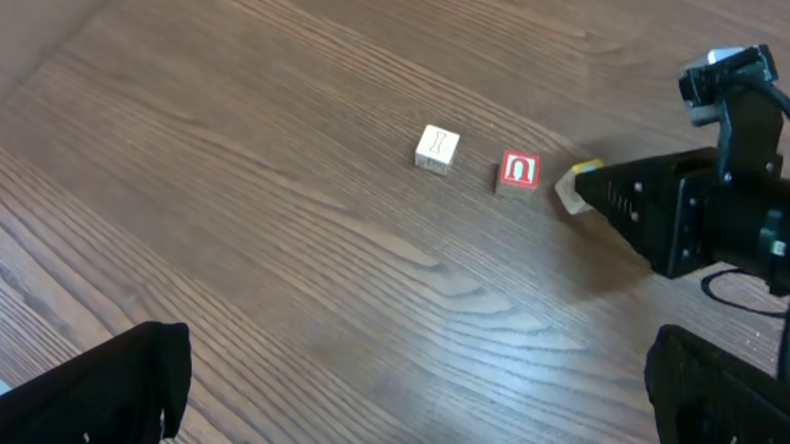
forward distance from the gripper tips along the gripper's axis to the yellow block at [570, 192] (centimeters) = 27.8
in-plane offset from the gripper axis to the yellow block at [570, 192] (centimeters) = right 14.0 and down 10.5
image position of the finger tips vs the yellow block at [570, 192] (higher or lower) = lower
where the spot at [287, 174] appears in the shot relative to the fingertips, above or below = above
